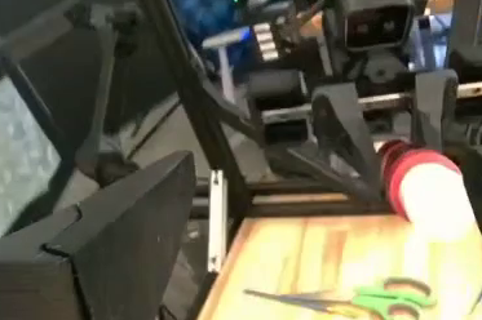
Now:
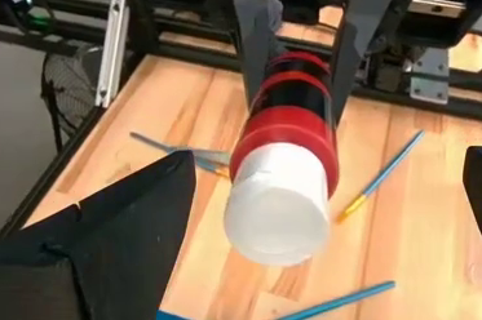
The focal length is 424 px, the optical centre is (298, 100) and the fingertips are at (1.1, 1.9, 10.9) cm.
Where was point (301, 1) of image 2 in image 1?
[378, 116]
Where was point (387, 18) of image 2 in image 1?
[446, 102]
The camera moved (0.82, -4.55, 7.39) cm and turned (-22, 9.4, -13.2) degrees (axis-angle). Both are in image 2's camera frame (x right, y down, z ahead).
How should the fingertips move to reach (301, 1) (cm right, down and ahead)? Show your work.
In image 1: (378, 116)
Lens distortion: small
Without the rotation = (378, 116) rotated by (22, -9.4, 13.2) degrees = (323, -40)
Disparity in y = -40 − 1 = -41 px
Pixels from centre = -40 − 100 = -140 px
Depth = (focal length × move down − pixels from centre × move ahead) ÷ disparity = (424 × (-4.55) − (-140) × 7.39) ÷ (-41) = (-1929.2 − (-1034.6)) ÷ (-41) = -894.6 ÷ (-41) = 21.8 cm
Right of the camera = (x − centre x) × depth ÷ focal length = (301 − 298) × 21.8 ÷ 424 = 0.2 cm
Down from the camera = (y − centre y) × depth ÷ focal length = (1 − 100) × 21.8 ÷ 424 = -5.1 cm
From the fingertips = (right, down, depth) − fingertips = (0.2, -5.1, 21.8) − (1.1, 1.9, 10.9) = (-0.9, -7.0, 10.9) cm
Would closing now pinch that exact spot? no
